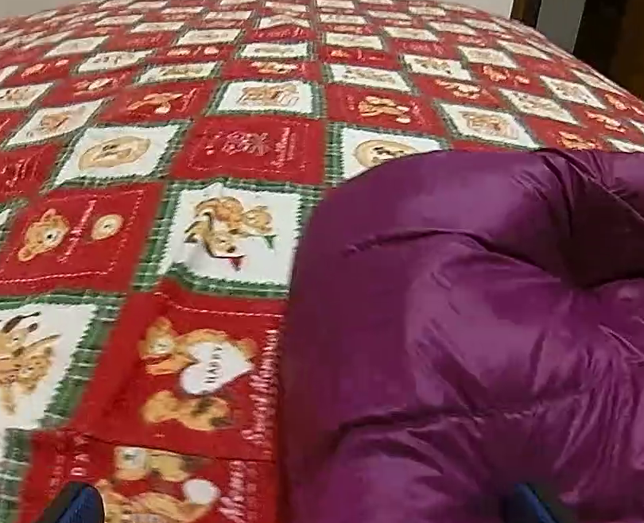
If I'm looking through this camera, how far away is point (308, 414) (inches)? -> 4.8 in
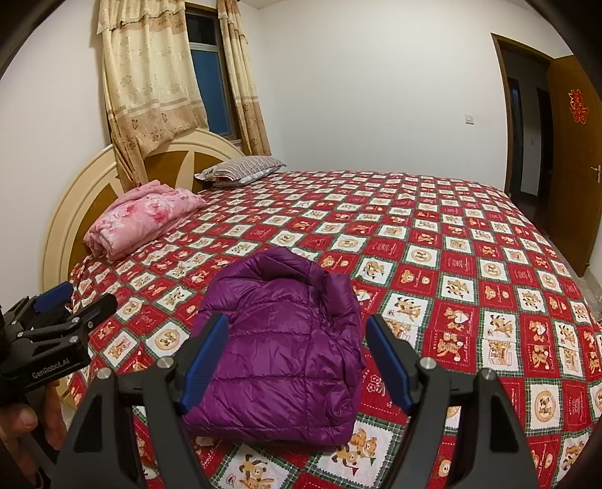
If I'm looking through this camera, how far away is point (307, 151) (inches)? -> 89.7 in
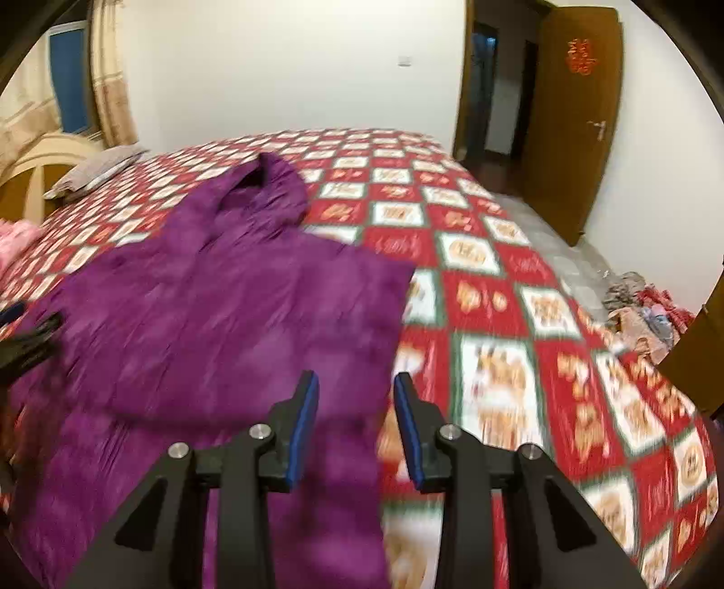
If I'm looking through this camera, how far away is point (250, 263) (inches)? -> 12.1 in
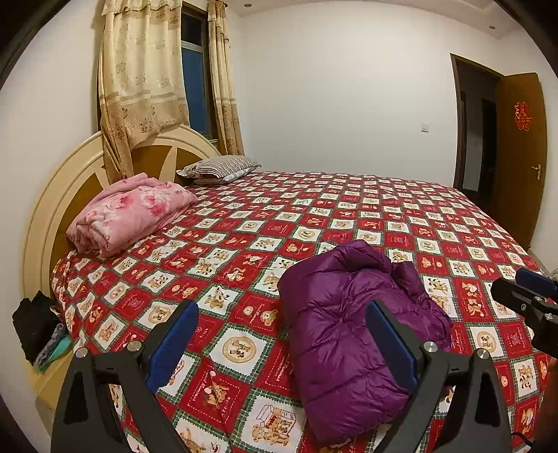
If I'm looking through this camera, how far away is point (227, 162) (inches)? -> 56.9 in
